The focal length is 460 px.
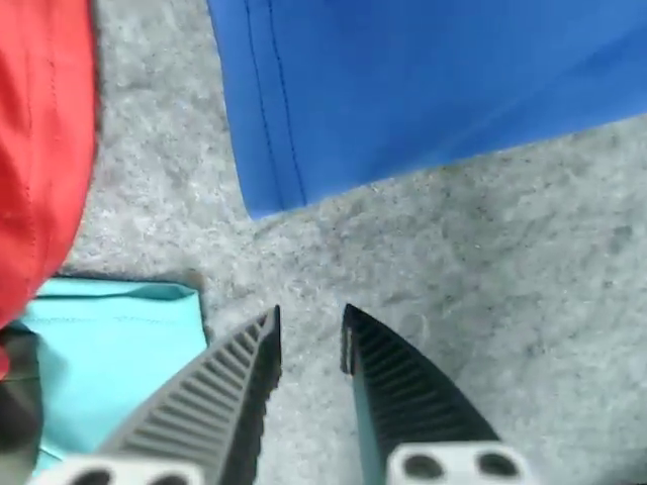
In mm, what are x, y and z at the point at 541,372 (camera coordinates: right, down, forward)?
(104, 61, 218)

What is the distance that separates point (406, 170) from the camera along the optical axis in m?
0.167

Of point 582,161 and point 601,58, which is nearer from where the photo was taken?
point 601,58

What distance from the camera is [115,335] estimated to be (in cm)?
18.6

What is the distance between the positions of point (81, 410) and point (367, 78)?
182 mm

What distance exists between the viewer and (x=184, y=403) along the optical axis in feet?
0.294

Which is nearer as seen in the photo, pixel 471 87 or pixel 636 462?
pixel 471 87

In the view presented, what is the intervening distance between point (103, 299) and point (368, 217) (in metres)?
0.108

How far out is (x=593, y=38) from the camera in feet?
0.483

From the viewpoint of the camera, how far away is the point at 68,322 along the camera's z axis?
0.183 meters

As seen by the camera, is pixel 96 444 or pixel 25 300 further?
pixel 96 444

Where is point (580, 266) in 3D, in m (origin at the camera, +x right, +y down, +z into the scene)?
(0.108, 0.010, 0.191)

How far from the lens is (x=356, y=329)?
4.73 inches

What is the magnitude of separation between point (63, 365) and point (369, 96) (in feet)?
0.540

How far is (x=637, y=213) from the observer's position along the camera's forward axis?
181mm

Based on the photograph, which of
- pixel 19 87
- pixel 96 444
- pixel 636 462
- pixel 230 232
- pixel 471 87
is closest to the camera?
pixel 19 87

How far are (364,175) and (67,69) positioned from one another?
100 millimetres

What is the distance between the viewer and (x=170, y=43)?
14.5 cm

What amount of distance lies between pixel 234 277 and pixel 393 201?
70 millimetres

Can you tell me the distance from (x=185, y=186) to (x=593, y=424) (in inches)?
9.24

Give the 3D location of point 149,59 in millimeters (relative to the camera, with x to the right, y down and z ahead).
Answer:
(-55, -59, 146)

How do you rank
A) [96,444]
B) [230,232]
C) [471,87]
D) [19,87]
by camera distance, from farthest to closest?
[96,444] → [230,232] → [471,87] → [19,87]

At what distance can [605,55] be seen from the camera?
150 mm
